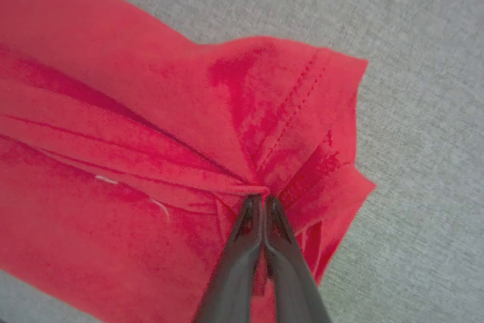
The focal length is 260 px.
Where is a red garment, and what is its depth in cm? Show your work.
Pixel: (105, 131)
Edges: (87, 312), (161, 23)
Size in the image = sqrt((161 - 87)^2 + (312 - 23)^2) = 298 px
Actual size: about 12.4 cm
Depth = focal length * actual size / size in the image = 260 * 12.4 / 298 = 10.8 cm
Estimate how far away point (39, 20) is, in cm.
9.9
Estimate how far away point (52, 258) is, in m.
0.11
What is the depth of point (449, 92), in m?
0.11
